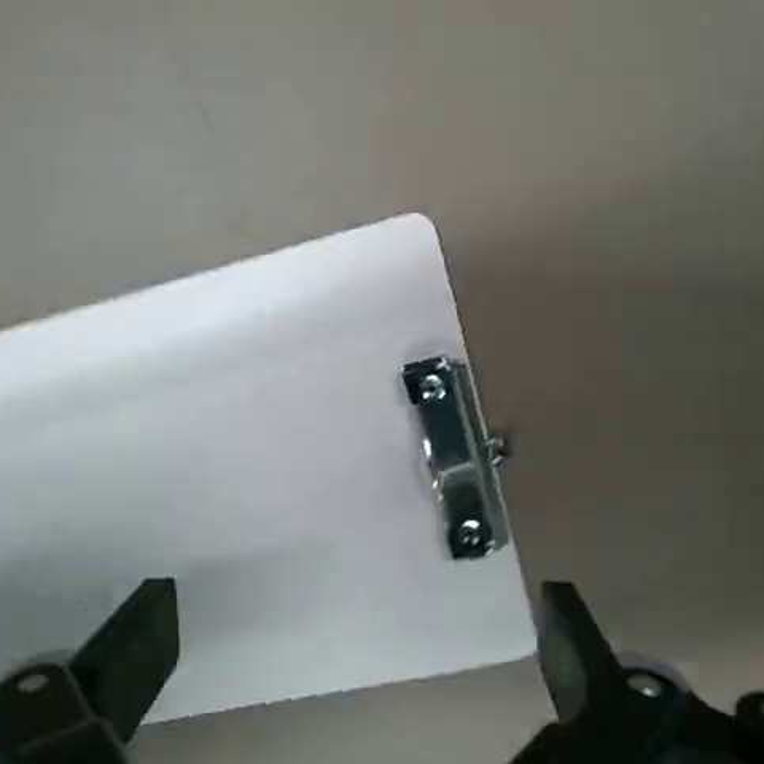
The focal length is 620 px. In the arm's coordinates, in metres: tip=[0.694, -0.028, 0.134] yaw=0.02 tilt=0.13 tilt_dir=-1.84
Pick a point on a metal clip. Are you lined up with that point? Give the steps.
Metal clip: at (465, 454)
Going straight down, the gripper lands at: (393, 427)
Gap right in the image ≈ 0.033 m
Gap up in the image ≈ -0.011 m
Image right, in the arm's axes = (cos(yaw), sin(yaw)) = (cos(0.02), sin(0.02)) = (1.000, 0.020)
Image up, in the arm's axes = (-sin(yaw), cos(yaw)) = (-0.020, 1.000)
Move = gap right × image right + gap up × image up = 0.033 × (1.000, 0.020) + (-0.011) × (-0.020, 1.000) = (0.033, -0.010) m
Goal = tip + move = (0.694, -0.028) + (0.033, -0.010) = (0.727, -0.038) m
Length of the move = √(0.033² + (-0.010)²) = 0.034 m
Lined up (within 0.02 m)? 0.034 ≥ 0.02, so no
